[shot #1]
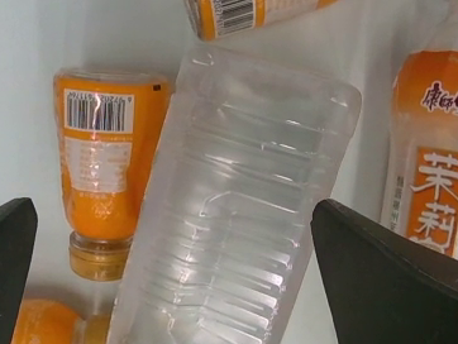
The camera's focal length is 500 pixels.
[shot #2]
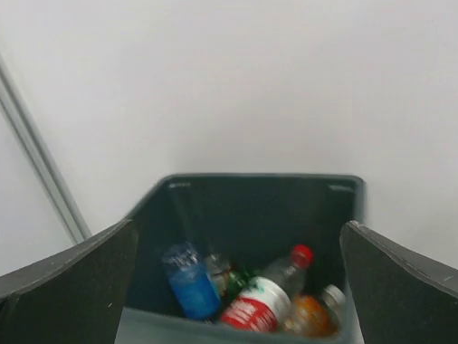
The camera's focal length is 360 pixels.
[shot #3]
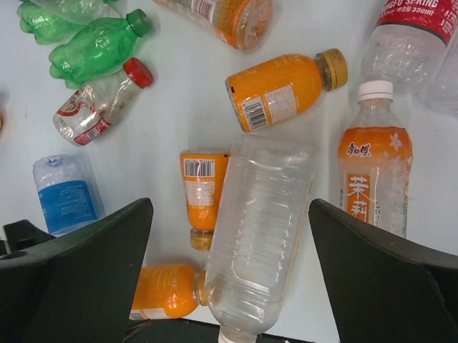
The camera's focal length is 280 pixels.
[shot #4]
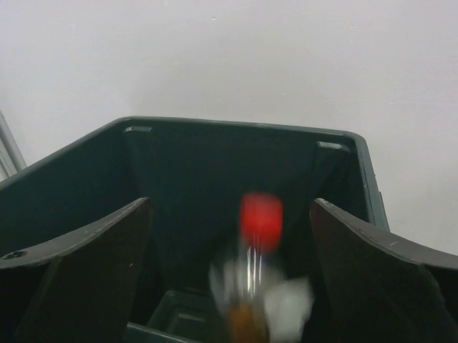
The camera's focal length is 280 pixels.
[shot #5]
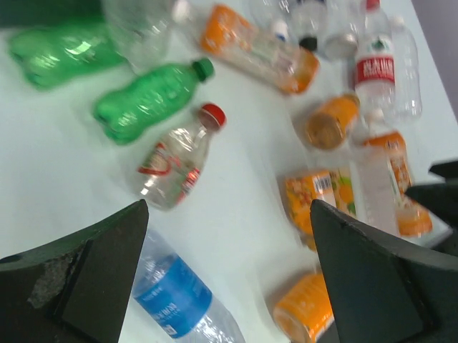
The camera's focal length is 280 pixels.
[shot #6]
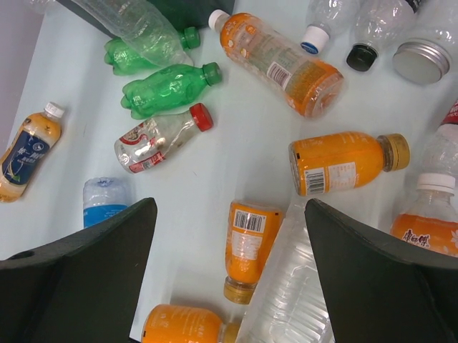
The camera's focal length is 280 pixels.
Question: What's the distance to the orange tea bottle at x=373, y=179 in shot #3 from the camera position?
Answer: Estimated at 23.7 centimetres.

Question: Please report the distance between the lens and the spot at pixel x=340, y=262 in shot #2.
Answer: That's 52.0 centimetres.

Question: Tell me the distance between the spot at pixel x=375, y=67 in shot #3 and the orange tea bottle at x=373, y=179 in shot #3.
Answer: Looks like 10.0 centimetres.

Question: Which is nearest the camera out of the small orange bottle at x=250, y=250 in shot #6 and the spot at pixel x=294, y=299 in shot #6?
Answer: Pretty sure it's the spot at pixel x=294, y=299 in shot #6.

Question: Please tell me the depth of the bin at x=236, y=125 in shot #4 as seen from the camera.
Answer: It's 34.1 centimetres away.

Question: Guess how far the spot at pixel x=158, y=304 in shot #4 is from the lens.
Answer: It's roughly 49.6 centimetres from the lens.

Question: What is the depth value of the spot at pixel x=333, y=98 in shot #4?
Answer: 30.9 centimetres.

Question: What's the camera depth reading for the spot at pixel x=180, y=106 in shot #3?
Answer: 37.9 centimetres.

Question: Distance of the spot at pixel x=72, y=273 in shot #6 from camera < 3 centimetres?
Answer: nope

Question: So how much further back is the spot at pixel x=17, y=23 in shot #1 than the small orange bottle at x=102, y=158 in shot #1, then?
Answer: Around 5.7 centimetres, I think.

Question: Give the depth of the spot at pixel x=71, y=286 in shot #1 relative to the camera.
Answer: 31.9 centimetres, roughly.

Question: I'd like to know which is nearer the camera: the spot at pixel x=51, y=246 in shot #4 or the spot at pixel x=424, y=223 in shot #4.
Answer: Closer: the spot at pixel x=51, y=246 in shot #4

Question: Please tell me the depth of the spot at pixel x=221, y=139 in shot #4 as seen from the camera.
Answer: Depth: 35.5 centimetres.

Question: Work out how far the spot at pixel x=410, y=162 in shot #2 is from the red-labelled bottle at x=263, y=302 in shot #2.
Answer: About 25.4 centimetres apart.

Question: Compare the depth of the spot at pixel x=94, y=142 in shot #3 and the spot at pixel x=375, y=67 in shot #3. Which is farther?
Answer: It's the spot at pixel x=94, y=142 in shot #3.

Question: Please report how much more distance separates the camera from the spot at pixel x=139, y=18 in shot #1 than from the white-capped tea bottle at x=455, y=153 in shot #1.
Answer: The spot at pixel x=139, y=18 in shot #1 is 7.1 centimetres farther back.

